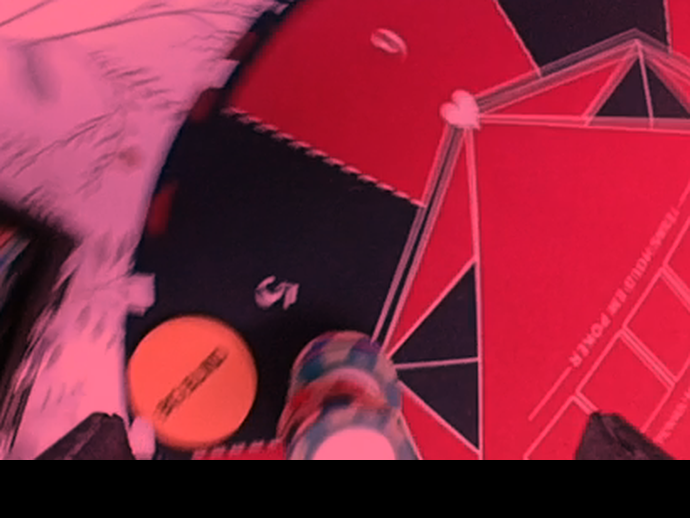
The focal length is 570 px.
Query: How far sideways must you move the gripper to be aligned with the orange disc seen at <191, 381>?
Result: Left 2.4 in.
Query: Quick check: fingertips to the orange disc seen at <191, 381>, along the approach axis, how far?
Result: 3.2 in.
